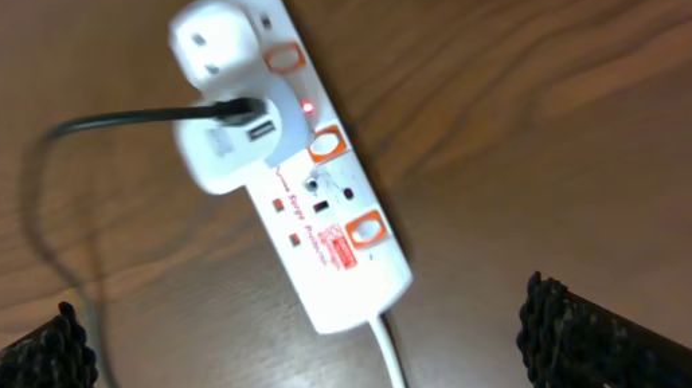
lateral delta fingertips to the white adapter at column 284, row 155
0.4 cm left

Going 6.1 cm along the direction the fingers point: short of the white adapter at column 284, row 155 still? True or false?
True

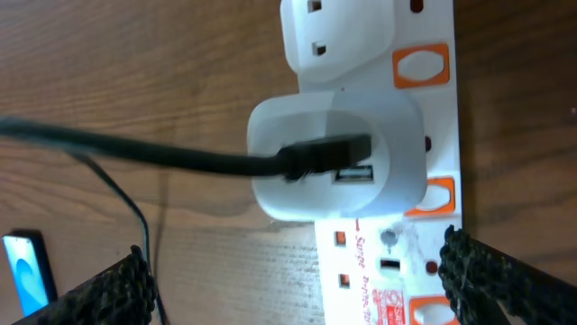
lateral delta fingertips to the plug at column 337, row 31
2.1 cm right

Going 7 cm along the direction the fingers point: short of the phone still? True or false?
True

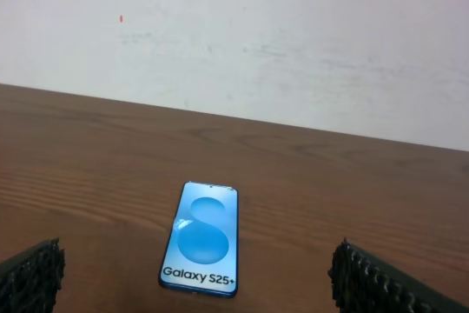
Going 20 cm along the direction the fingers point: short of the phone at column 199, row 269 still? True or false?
False

